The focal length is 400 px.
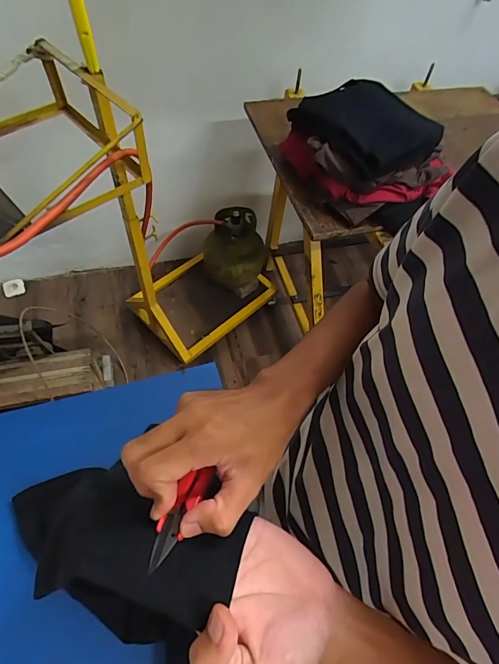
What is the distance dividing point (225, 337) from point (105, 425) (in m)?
0.96

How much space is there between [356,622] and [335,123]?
976 millimetres

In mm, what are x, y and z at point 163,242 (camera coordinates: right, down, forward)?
(-367, -384, 1694)

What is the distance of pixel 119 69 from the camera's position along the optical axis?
1.13 metres

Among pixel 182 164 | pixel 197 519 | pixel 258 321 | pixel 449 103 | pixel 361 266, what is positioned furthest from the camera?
pixel 361 266

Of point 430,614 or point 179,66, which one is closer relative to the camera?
point 430,614

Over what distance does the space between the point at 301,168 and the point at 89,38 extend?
0.51 m

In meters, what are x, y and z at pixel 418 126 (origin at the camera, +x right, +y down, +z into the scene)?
(0.397, -0.484, 0.925)

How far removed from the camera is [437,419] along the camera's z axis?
0.27 meters

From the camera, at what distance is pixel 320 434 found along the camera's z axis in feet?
1.34

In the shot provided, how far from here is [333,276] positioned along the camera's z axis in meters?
2.03

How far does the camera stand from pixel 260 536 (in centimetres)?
27.3

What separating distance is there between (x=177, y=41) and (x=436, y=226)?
895 millimetres

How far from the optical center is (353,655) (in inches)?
10.31

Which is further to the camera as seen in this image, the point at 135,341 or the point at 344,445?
the point at 135,341

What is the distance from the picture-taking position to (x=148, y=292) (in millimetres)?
1448

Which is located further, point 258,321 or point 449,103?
point 258,321

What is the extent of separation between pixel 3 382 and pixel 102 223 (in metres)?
0.68

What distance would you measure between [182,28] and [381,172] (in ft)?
1.70

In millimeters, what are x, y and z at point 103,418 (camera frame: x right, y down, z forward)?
(-275, 164, 750)

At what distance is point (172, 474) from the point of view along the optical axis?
0.25m

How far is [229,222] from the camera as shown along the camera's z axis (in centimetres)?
156.6

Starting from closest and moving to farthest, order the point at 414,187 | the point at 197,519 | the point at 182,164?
the point at 197,519
the point at 414,187
the point at 182,164
